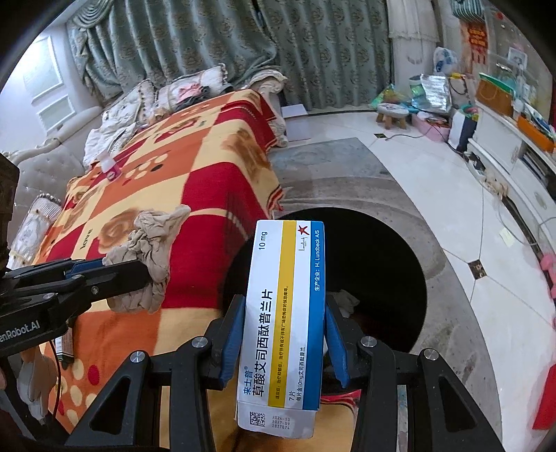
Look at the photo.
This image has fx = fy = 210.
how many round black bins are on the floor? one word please one
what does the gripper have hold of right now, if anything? it's holding a crumpled whitish wad that looks like tissue or plastic.
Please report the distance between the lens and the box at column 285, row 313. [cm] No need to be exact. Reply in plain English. It's roughly 10 centimeters from the lens.
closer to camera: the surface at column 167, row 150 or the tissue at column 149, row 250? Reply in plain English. Should be the tissue at column 149, row 250.
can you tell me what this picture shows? a room with a bed covered in a red and orange patterned spread, a black round bin on the tiled floor, and two black gripper arms in front with a blue-edged, white and yellow object near the bottom.
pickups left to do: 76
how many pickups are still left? 76 pickups
